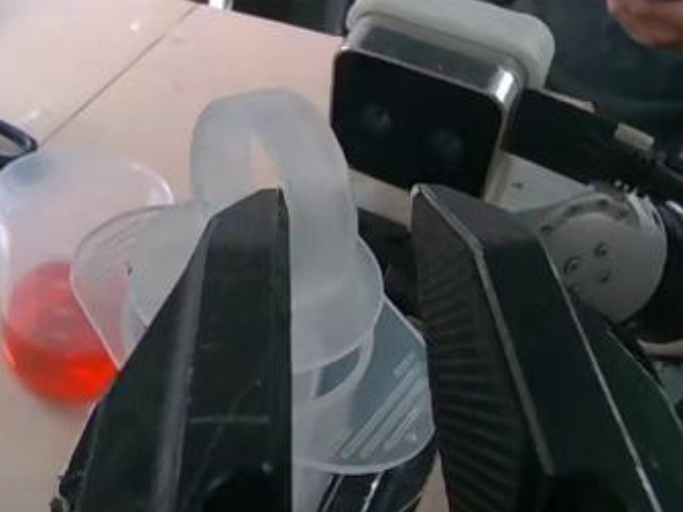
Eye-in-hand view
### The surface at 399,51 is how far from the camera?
The surface at 399,51 sits about 19.0 cm away.

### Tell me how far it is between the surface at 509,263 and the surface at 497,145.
roughly 12.2 cm

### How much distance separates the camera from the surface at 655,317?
31.2 cm, roughly.

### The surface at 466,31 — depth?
Maybe 19.3 cm.

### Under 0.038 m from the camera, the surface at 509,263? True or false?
false

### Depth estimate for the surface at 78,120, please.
53.7 cm or so.

